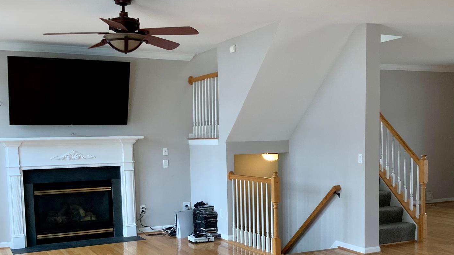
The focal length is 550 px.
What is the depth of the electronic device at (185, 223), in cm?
817.2
